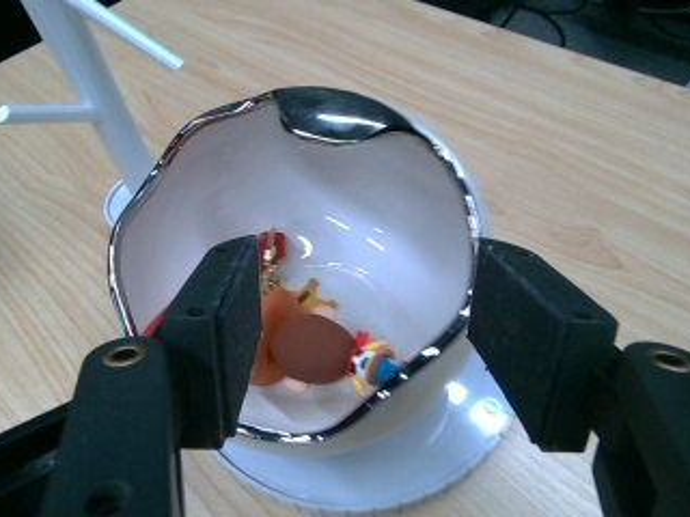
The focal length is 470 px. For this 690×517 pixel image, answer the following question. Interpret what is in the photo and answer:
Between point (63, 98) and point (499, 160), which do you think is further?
point (63, 98)

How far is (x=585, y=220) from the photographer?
0.27 m

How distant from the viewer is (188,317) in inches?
2.80

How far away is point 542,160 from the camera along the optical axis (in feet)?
0.98

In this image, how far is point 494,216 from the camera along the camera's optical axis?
0.901 ft

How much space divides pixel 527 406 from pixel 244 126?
0.14 meters

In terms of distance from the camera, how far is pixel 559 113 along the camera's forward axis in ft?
1.06

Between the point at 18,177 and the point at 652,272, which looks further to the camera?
the point at 18,177

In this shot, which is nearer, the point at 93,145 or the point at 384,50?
the point at 93,145

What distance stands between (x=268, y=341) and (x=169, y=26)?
0.37 metres

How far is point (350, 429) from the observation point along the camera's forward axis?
13.4cm

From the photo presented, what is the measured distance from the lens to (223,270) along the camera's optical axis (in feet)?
0.29

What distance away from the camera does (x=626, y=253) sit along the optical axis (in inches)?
10.06

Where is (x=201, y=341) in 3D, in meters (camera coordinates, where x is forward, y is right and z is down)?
(0.072, -0.022, 0.013)

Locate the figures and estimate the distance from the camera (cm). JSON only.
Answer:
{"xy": [305, 350], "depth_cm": 17.3}

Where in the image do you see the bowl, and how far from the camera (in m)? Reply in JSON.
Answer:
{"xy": [359, 184], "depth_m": 0.199}

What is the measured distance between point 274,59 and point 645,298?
312mm

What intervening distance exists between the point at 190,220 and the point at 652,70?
159.5 cm

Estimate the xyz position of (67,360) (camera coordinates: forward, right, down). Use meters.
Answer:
(0.234, -0.142, 0.053)
